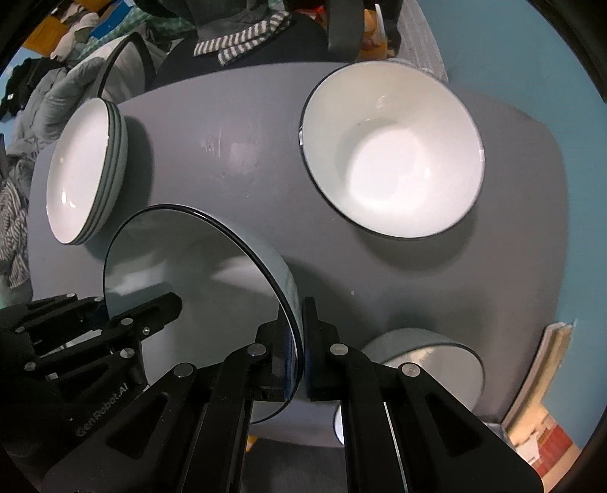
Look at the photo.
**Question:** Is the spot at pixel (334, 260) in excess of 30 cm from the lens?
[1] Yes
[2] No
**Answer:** [2] No

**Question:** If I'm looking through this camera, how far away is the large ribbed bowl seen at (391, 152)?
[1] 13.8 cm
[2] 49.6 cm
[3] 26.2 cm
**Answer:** [1] 13.8 cm

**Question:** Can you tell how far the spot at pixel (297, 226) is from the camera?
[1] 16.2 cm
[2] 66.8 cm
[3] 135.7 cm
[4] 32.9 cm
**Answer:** [1] 16.2 cm

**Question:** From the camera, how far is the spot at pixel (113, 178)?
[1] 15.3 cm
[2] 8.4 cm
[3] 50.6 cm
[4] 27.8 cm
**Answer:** [1] 15.3 cm

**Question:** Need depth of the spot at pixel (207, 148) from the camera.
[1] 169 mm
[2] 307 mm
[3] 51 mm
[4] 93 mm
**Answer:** [1] 169 mm

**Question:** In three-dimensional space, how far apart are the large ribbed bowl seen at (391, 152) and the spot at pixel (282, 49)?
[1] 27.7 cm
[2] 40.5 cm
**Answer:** [2] 40.5 cm

